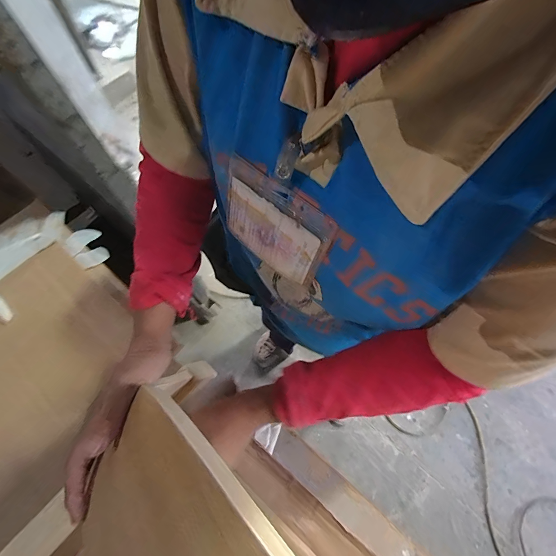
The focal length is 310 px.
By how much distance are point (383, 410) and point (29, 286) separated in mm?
599

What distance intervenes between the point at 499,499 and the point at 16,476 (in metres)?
1.327

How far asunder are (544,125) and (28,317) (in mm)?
650

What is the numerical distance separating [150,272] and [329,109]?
214 millimetres

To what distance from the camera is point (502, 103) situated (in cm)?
12.2

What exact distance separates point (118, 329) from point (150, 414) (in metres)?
0.288

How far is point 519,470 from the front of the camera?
1.075 meters

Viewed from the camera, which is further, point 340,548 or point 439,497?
point 439,497

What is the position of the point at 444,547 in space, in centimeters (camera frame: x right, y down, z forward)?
(52.3, 84.4, 97.6)

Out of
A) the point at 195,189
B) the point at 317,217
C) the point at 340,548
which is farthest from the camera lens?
the point at 340,548

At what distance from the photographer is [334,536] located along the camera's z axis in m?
0.368

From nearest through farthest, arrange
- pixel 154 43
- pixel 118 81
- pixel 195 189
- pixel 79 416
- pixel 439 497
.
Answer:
1. pixel 154 43
2. pixel 195 189
3. pixel 79 416
4. pixel 439 497
5. pixel 118 81

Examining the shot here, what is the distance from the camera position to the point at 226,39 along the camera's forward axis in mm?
198

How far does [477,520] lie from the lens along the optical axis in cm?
101.1

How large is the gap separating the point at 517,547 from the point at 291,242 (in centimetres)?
137.1

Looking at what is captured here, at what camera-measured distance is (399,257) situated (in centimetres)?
19.0

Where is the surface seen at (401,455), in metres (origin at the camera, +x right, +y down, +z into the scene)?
(0.433, 0.627, 1.097)

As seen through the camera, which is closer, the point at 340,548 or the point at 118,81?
the point at 340,548

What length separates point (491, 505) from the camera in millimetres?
1021

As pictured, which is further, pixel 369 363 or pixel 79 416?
pixel 79 416

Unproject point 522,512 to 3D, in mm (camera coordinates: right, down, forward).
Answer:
(803, 771, 1025)

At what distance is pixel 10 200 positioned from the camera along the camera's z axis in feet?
2.636

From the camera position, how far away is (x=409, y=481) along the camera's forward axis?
42.03 inches
